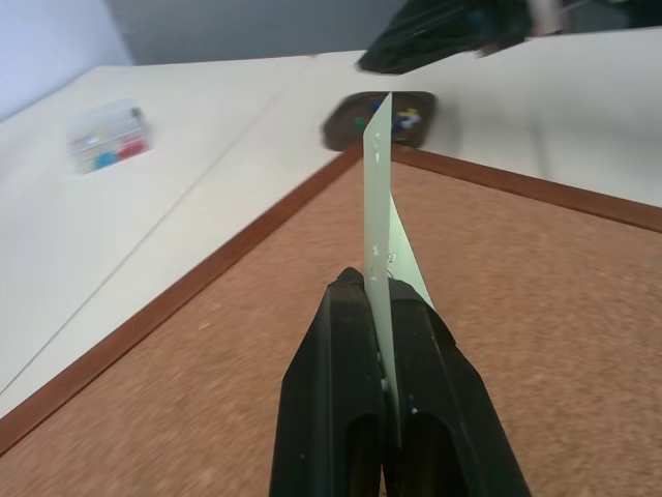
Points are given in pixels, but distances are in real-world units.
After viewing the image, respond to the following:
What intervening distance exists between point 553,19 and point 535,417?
7.91 inches

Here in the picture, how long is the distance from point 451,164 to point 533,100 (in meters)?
0.132

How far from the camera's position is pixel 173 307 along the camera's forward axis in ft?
0.721

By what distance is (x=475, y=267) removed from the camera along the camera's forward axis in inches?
8.09

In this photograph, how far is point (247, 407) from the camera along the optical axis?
6.70 inches

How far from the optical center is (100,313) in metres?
0.240

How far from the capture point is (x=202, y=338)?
0.202 meters

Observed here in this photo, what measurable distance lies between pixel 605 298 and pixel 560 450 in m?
0.076

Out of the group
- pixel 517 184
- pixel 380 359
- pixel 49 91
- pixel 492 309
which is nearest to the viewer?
pixel 380 359

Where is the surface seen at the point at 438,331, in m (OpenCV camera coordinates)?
(0.019, 0.014, 0.071)

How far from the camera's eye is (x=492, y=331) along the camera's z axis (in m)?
0.177

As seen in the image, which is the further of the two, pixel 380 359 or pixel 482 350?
pixel 482 350

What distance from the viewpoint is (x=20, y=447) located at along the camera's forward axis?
0.175 meters

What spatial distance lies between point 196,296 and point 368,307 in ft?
0.560

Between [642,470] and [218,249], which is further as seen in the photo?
[218,249]

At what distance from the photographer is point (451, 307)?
190 millimetres

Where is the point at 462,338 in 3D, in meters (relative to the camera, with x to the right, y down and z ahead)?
(0.057, 0.037, 0.177)

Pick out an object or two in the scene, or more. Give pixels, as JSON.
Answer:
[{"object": "note", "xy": [379, 207]}]
